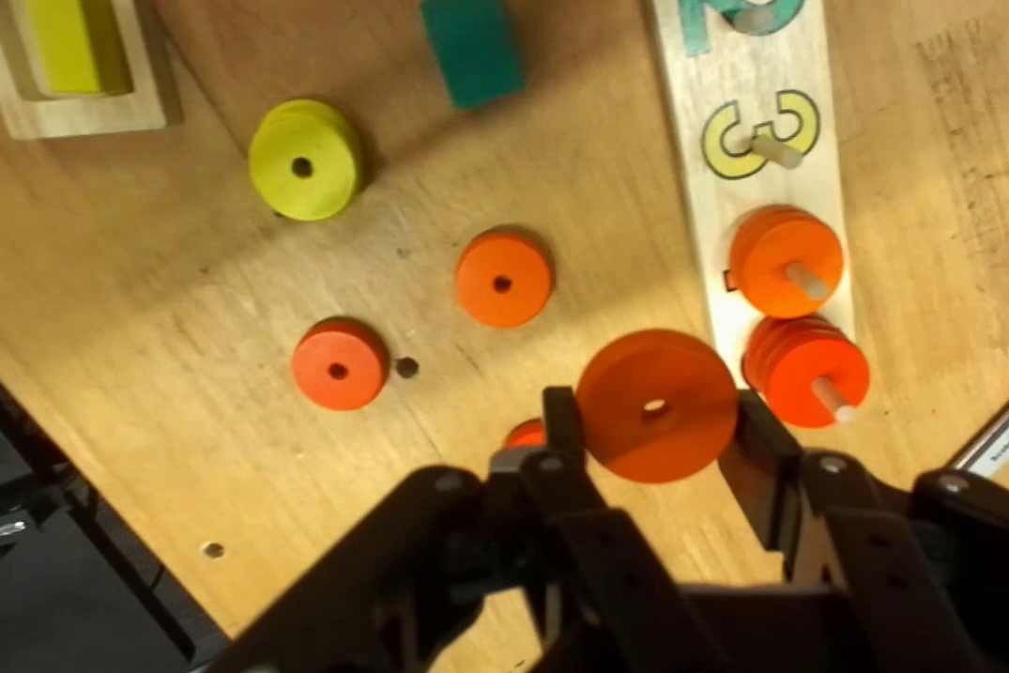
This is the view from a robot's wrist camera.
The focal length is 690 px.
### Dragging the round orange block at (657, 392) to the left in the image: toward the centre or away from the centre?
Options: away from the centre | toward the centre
toward the centre

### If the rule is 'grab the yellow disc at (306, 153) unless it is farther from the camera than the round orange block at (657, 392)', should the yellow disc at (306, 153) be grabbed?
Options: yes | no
no

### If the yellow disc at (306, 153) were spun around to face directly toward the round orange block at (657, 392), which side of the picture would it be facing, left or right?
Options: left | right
right

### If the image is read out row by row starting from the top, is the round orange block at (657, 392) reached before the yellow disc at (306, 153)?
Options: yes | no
no

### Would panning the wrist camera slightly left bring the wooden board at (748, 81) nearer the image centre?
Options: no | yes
no

